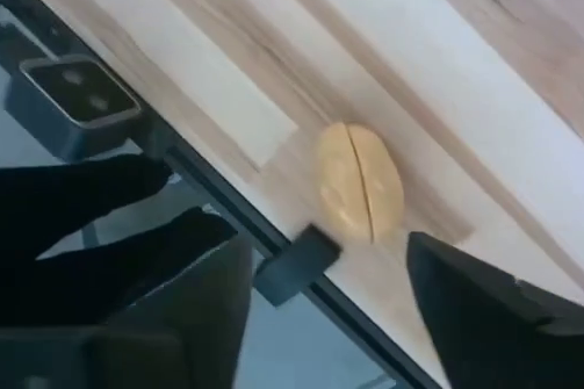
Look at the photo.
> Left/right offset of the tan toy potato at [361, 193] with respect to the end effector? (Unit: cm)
Roughly 1.7 cm to the right.
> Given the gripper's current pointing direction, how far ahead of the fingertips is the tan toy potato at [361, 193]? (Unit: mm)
51 mm from the fingertips.
